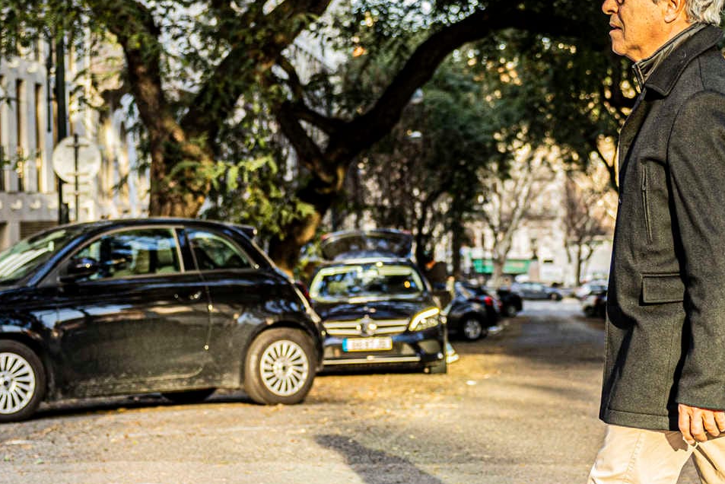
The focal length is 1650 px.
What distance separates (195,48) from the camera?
22.1m

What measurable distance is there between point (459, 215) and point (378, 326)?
39.8 m

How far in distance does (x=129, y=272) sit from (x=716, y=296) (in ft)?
34.6

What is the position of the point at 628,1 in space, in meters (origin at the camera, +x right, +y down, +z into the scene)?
(0.75, -0.67, 4.59)

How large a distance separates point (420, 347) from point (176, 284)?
18.0 feet

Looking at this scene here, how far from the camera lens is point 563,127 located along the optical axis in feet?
146

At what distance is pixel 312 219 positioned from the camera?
2508cm

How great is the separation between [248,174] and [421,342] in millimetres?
4507

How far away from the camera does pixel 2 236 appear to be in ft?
133

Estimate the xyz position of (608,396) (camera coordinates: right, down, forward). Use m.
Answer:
(0.66, 0.42, 4.41)

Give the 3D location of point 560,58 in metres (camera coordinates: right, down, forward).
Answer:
(3.49, -3.24, 28.99)

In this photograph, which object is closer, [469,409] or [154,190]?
[469,409]

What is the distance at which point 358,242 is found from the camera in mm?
39569

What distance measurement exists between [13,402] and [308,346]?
282 cm

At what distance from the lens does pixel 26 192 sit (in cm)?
4143

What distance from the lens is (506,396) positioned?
51.7 ft

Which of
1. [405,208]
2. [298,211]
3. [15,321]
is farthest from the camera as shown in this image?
[405,208]

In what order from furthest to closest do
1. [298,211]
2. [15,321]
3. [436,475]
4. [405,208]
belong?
[405,208], [298,211], [15,321], [436,475]

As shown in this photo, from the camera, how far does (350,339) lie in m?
19.0

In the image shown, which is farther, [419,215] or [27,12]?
[419,215]

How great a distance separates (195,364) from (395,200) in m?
44.3

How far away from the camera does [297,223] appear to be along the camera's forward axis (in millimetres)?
24894

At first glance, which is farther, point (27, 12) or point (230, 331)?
point (27, 12)
